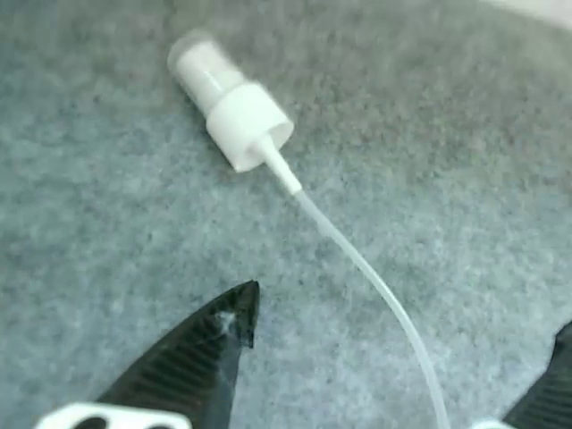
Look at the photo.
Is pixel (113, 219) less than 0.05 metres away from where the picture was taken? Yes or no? no
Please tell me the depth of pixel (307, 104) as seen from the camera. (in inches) 6.0 inches
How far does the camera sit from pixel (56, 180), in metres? 0.120 metres
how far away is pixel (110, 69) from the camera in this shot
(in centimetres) 13.4 centimetres
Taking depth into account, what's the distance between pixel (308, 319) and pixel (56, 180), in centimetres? 8.7 centimetres
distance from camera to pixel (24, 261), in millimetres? 112 millimetres
